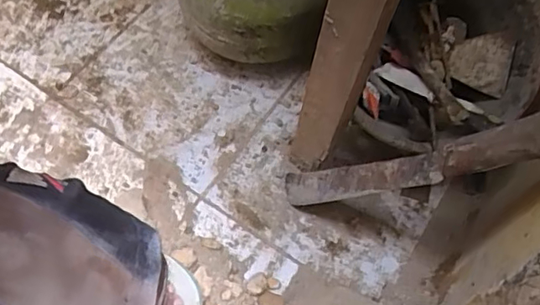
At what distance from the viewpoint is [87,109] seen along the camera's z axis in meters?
0.836

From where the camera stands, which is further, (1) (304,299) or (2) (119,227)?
(1) (304,299)

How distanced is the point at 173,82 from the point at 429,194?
0.449 meters

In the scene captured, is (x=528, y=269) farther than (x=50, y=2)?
No

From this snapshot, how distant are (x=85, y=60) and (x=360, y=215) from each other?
20.35 inches

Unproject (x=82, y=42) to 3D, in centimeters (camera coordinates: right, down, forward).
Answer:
(-32.3, -18.9, 89.7)

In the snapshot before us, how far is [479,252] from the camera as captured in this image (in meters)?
0.662

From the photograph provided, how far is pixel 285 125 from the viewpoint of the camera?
0.852m

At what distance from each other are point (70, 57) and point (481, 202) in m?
0.701

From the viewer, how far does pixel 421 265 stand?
30.10 inches

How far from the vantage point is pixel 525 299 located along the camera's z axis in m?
0.462

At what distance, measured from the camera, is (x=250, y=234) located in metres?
0.771

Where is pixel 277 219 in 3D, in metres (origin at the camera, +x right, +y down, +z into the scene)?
(0.012, 0.098, 0.785)

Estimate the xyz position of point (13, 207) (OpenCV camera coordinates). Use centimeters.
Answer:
(-13.5, 2.9, 27.9)

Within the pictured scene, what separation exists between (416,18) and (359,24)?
34.2 centimetres

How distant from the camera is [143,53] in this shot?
89.6cm

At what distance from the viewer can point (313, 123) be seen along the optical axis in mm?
690

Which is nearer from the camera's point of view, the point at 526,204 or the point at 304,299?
the point at 526,204

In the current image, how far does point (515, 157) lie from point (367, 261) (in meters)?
0.311

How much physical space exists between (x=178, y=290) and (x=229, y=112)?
0.302 meters

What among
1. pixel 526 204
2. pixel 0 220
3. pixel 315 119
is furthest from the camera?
pixel 315 119

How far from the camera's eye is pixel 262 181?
810mm

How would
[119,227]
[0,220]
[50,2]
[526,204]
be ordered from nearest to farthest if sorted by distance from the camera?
[0,220] → [119,227] → [526,204] → [50,2]
